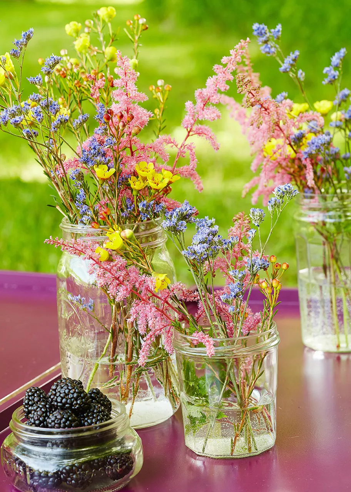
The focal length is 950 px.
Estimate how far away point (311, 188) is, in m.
0.902
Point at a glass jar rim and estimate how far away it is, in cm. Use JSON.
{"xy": [70, 432], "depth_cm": 62.0}
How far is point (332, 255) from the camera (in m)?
0.907
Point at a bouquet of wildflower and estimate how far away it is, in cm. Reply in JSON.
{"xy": [209, 316], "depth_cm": 66.4}
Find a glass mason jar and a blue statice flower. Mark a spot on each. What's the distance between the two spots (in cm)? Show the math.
Glass mason jar: at (112, 332), depth ≈ 72.0 cm
Blue statice flower: at (179, 218), depth ≈ 65.1 cm
Gap in the image plane ≈ 9.9 cm
Depth gap = 72.0 − 65.1 = 6.9 cm
Distance = √(gap in the image plane² + depth gap²) = √(9.9² + 6.9²) = 12.1 cm
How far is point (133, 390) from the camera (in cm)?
73.1
